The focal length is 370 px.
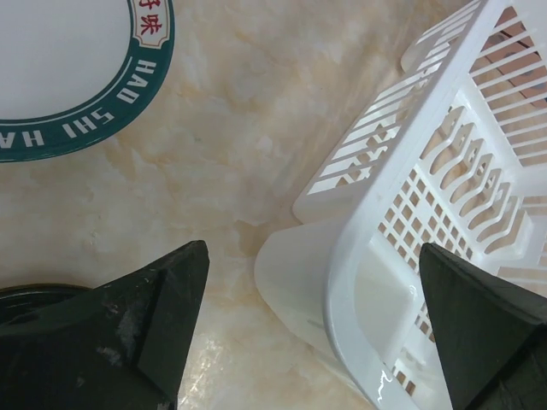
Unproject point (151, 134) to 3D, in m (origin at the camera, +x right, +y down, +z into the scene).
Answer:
(-0.085, -0.050, 0.271)

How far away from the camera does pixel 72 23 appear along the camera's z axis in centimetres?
25.2

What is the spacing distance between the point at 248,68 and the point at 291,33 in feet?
0.207

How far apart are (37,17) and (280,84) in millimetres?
176

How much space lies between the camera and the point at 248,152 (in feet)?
1.009

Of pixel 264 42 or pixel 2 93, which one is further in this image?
pixel 264 42

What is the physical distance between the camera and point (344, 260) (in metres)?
0.172

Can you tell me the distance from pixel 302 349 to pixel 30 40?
11.63 inches

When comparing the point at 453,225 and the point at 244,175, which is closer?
the point at 244,175

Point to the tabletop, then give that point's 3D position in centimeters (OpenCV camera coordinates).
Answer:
(225, 127), at (-3.8, -6.1, 30.0)

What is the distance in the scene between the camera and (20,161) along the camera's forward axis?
21.4 cm

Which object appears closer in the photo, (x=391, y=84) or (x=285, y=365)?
(x=285, y=365)

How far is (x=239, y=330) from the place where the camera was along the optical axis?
29.2cm

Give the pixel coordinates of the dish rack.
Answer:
[490,170]

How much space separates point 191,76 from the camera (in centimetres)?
28.9

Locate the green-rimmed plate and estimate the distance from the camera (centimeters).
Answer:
(37, 68), 24.1 centimeters

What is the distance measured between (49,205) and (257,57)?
7.65 inches

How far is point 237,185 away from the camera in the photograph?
0.986 ft

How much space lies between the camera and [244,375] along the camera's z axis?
0.953ft

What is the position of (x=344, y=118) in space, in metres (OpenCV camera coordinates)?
(0.072, -0.087, 0.364)
